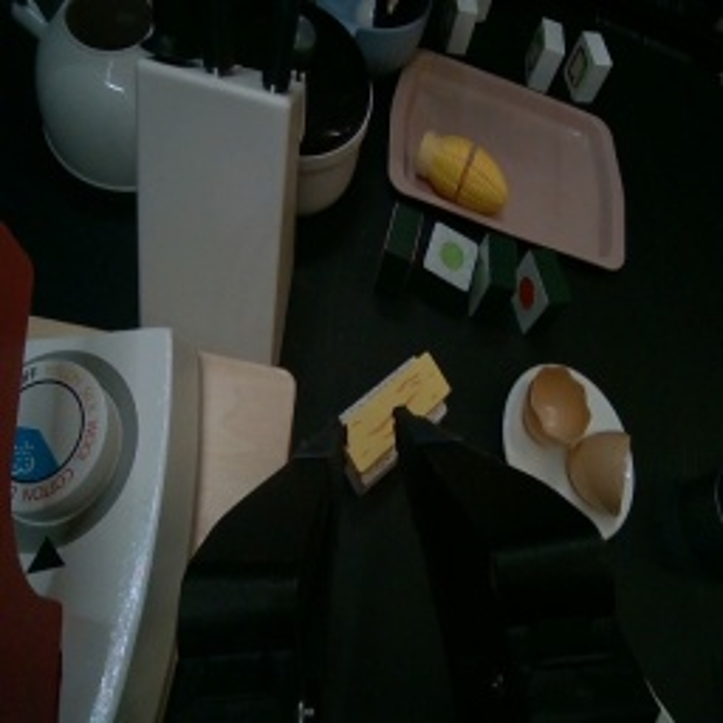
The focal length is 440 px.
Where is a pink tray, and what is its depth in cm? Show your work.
Pixel: (557, 162)
Edge pixels: (393, 112), (621, 202)
Size in the image = √((621 - 393)² + (202 - 112)²) = 245 px
Physical size ≈ 21.6 cm
Depth = focal length × physical size / size in the image = 440 × 21.6 / 245 = 38.8 cm
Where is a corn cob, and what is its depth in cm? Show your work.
Pixel: (458, 170)
Edge pixels: (419, 150), (508, 194)
Size in the image = √((508 - 419)² + (194 - 150)²) = 99 px
Physical size ≈ 7.5 cm
Depth = focal length × physical size / size in the image = 440 × 7.5 / 99 = 33.3 cm
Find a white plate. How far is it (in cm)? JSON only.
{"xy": [543, 464], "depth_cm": 29.4}
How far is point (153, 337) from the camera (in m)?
0.14
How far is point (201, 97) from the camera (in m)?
0.19
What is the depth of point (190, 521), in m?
0.14
